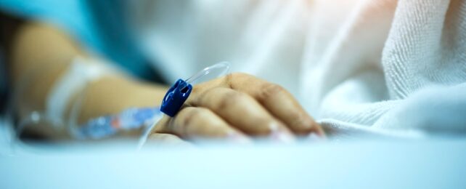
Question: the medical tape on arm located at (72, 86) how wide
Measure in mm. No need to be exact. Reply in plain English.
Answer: About 21 mm.

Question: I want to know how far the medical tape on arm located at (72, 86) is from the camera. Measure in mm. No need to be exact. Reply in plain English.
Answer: 588 mm or so.

